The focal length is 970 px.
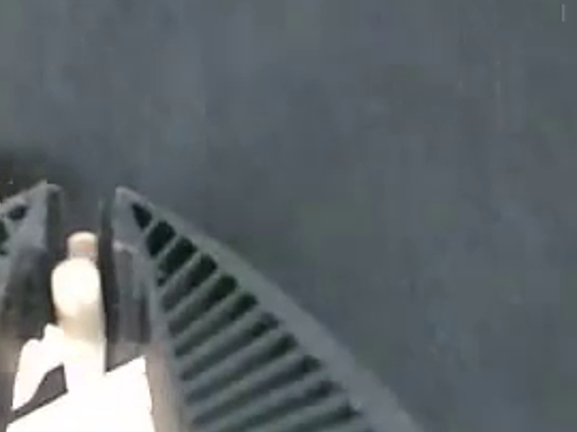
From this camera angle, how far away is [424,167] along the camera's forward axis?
0.902ft

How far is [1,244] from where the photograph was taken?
0.120 meters

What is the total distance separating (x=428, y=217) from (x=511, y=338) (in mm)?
37

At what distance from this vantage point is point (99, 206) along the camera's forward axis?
293mm

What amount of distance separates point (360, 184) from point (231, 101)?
44 mm

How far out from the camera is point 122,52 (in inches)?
11.47

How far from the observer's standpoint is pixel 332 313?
0.280 metres

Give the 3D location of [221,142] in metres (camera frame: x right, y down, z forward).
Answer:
(-0.019, -0.021, 0.286)

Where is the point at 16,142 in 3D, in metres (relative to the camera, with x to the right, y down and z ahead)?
(-0.085, -0.022, 0.298)

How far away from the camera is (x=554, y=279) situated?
27.0 centimetres

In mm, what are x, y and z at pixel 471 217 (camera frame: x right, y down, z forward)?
(48, 0, 273)

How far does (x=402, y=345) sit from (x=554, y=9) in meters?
0.099

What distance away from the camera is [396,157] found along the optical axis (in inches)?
10.88

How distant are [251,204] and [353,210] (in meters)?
0.029

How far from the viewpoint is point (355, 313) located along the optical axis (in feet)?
0.915

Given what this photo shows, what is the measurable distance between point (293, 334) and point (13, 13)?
22.6 cm

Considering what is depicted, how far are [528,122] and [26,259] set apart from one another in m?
0.183

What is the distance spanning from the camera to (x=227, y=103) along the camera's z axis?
285 millimetres
